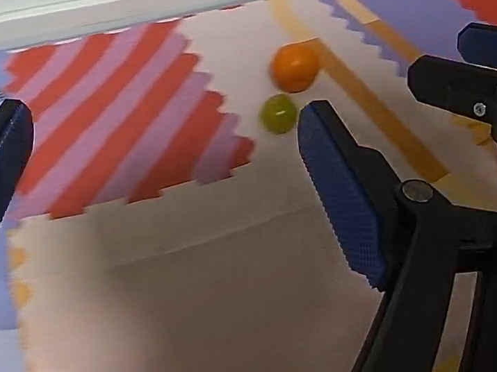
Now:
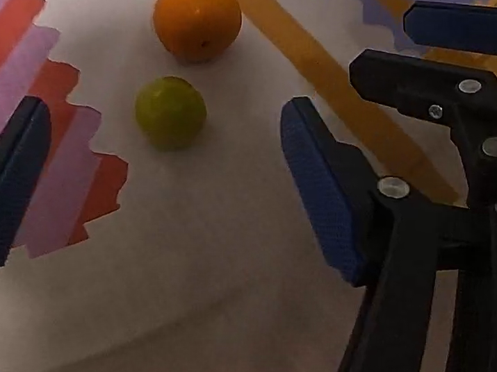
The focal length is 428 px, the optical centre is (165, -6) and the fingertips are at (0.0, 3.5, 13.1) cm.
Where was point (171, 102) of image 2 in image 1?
[279, 109]
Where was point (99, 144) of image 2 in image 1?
[239, 131]
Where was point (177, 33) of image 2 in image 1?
[283, 74]
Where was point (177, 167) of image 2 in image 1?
[282, 142]
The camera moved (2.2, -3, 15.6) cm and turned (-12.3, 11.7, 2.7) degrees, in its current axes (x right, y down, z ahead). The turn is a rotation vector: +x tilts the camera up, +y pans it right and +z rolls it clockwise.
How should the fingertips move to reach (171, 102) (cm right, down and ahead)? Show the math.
Match in image 1: (279, 109)
Lens distortion: too large to triangulate
Estimated depth ≈ 16.5 cm
Right of the camera = (x − centre x) × depth / focal length = (171 − 165) × 16.5 / 428 = 0.2 cm
Down from the camera = (y − centre y) × depth / focal length = (102 − (-6)) × 16.5 / 428 = 4.2 cm
Offset = (right, down, depth) − fingertips = (0.2, 4.2, 16.5) − (0.0, 3.5, 13.1) = (0.2, 0.7, 3.4) cm
If I closed now, would that point be between the fingertips? no
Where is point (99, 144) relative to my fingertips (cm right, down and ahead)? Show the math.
Match in image 1: (239, 131)
Lens distortion: small
With the camera's turn undone = (239, 131) rotated by (12.3, -11.7, -2.7) degrees = (153, 32)
Disparity in y = 32 − 144 = -112 px
Pixels from centre = 32 − (-6) = 38 px
Depth = (focal length × move down − pixels from centre × move ahead) / disparity = (428 × (-3) − 38 × 15.6) / (-112) = (-1284 − 592.8) / (-112) = -1876.8 / (-112) = 16.8 cm
Right of the camera ≈ -2.7 cm
Down from the camera ≈ 6.2 cm
Offset = (right, down, depth) − fingertips = (-2.7, 6.2, 16.8) − (0.0, 3.5, 13.1) = (-2.7, 2.7, 3.7) cm
If I closed now, would that point be between the fingertips? no
